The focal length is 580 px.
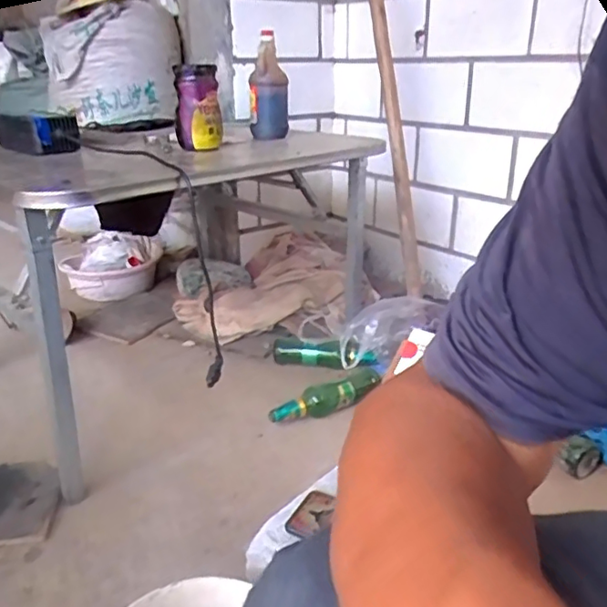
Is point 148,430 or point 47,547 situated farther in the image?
point 148,430

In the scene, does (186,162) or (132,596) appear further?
(186,162)

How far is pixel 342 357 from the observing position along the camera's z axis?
1.346 meters

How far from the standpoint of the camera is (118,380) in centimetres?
137.1

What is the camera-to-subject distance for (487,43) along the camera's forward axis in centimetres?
129.6

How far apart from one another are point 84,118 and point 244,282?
3.028 ft

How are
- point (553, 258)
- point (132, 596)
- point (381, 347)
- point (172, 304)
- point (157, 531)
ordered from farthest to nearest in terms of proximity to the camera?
point (172, 304), point (381, 347), point (157, 531), point (132, 596), point (553, 258)

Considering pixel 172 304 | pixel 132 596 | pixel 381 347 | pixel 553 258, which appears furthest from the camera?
pixel 172 304

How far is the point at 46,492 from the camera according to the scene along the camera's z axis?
100.8cm

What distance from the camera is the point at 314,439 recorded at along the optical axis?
118.6 cm

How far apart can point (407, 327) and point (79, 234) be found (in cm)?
148.9

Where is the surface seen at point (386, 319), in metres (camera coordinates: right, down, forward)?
(0.192, 0.037, 1.337)

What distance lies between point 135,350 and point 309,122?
2.617 feet

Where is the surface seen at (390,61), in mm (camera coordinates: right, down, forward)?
(200, -556, 1334)

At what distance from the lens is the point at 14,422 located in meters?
1.267

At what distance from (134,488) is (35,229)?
1.684 ft

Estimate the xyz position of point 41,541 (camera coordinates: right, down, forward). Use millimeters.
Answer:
(-418, 381, 927)

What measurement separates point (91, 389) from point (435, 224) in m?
0.941

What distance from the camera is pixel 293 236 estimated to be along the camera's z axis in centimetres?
169.4

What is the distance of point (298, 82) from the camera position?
1.525 m

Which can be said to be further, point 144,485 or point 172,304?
point 172,304

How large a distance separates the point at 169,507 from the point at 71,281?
0.989 m

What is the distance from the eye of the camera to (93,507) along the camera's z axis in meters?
1.006
